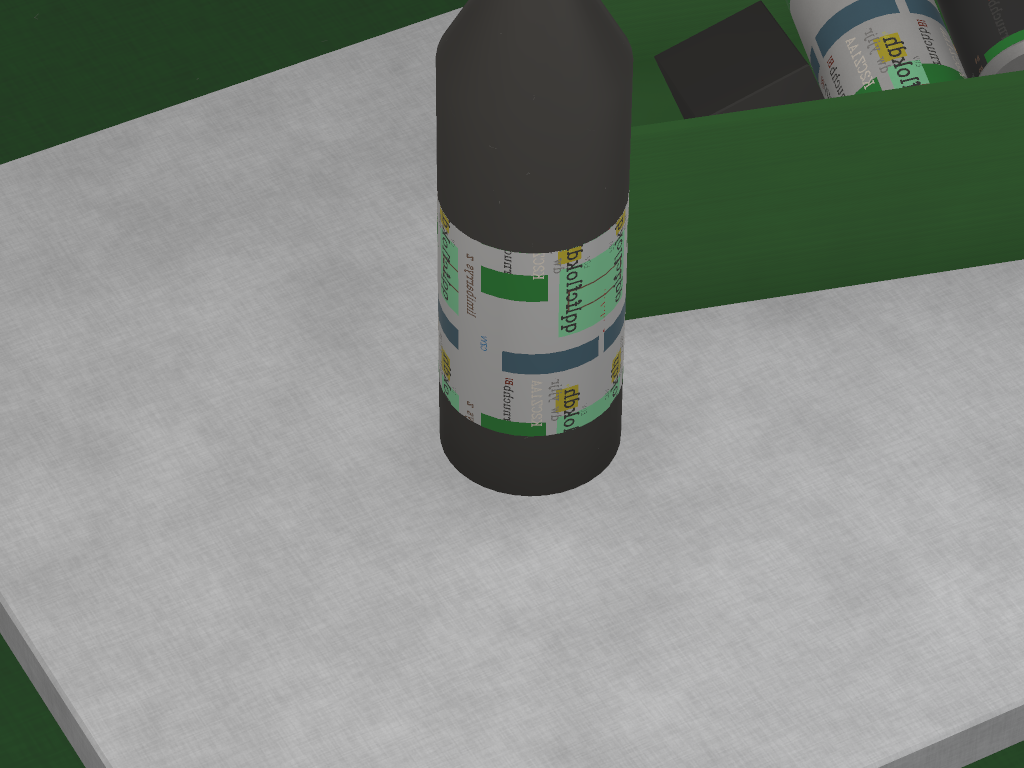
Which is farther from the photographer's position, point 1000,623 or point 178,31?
point 178,31

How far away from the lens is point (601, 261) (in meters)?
1.86

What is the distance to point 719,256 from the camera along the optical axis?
2019 millimetres

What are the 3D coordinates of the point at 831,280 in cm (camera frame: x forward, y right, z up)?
(204.8, 16.0, 5.2)

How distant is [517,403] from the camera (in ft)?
6.24

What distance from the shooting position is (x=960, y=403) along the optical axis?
6.534 ft

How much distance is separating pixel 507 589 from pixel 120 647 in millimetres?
181

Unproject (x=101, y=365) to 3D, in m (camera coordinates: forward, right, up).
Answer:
(2.008, -0.202, 0.009)

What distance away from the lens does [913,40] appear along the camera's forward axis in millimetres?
2028

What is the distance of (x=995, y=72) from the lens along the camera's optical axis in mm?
2023

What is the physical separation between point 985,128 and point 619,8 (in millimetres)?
242

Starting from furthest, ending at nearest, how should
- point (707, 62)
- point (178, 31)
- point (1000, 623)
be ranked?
1. point (178, 31)
2. point (707, 62)
3. point (1000, 623)

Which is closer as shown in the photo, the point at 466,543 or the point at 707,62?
the point at 466,543

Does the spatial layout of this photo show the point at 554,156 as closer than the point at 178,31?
Yes

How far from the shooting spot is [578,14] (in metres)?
1.78

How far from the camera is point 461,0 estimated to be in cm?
322.8

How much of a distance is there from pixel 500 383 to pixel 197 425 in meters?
0.17

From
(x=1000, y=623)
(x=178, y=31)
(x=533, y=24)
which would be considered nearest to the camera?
(x=533, y=24)

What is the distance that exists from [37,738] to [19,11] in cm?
76.6

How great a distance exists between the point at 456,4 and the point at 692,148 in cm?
127.9

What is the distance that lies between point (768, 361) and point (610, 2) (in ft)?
0.80

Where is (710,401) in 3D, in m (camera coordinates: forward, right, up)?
(1.992, 0.097, -0.009)

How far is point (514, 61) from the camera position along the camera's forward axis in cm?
177.8
